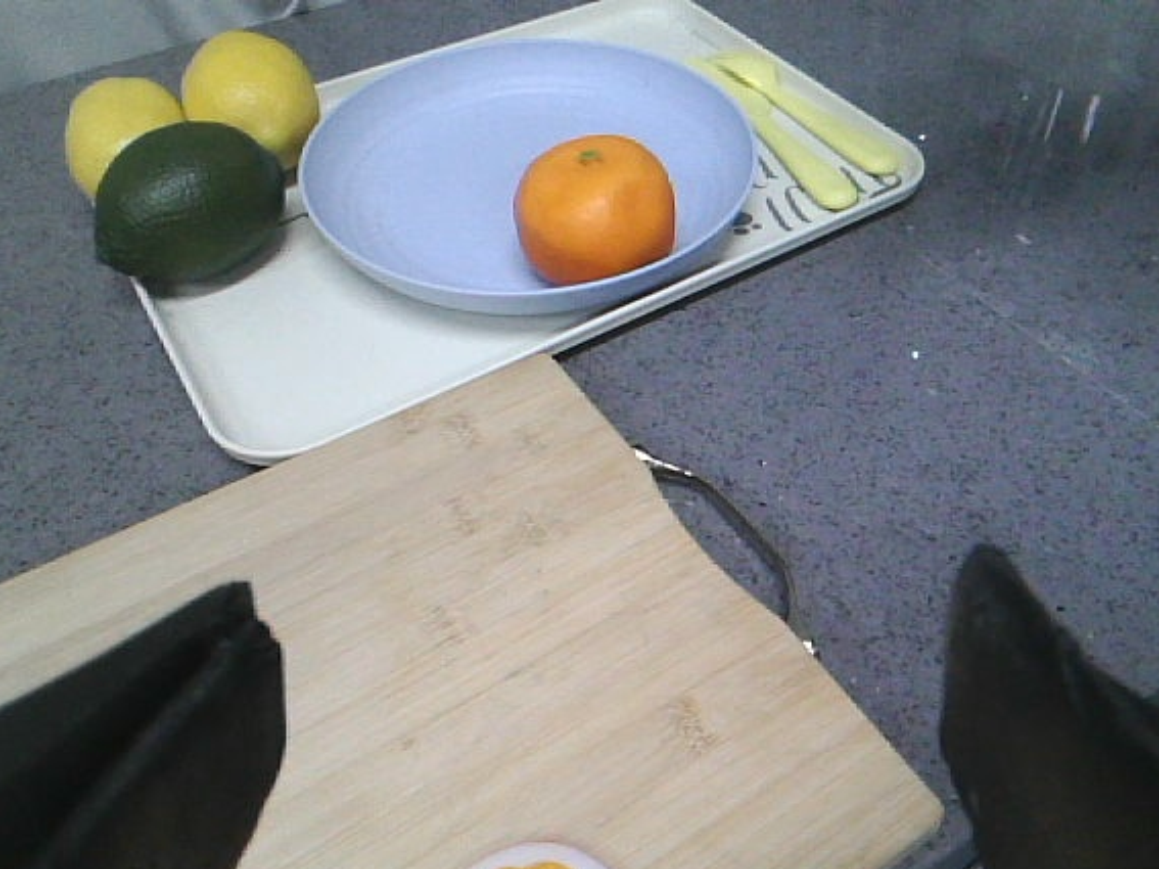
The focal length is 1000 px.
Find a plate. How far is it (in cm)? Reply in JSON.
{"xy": [411, 172], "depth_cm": 54.3}
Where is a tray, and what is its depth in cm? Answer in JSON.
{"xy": [301, 352], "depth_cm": 44.6}
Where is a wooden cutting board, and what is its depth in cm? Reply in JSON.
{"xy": [524, 663], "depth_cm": 32.8}
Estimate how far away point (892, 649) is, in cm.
34.8
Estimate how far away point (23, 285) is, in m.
0.484
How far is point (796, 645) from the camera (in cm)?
33.2
